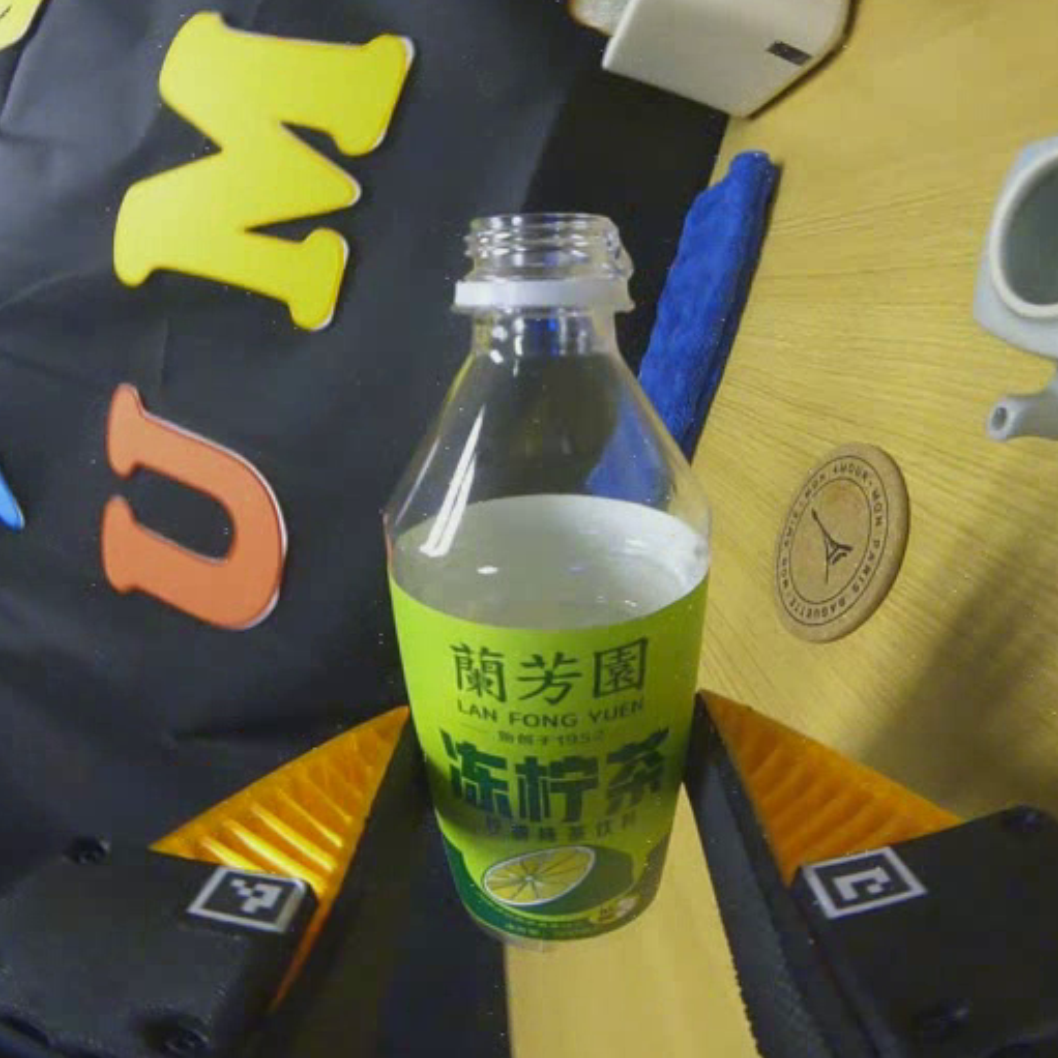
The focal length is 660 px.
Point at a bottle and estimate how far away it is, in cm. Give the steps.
Position in the image: (547, 514)
Opposite edges: (391, 592), (707, 564)
Size in the image = √((707 − 391)² + (592 − 564)²) = 317 px
True size ≈ 5.3 cm
Depth = focal length × true size ÷ size in the image = 660 × 5.3 ÷ 317 = 11.0 cm
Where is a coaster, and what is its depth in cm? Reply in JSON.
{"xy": [841, 545], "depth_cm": 25.2}
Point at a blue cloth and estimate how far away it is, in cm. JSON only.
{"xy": [721, 234], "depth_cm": 46.4}
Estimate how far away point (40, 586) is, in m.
0.72
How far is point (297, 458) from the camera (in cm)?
67.5
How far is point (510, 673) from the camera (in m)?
0.10
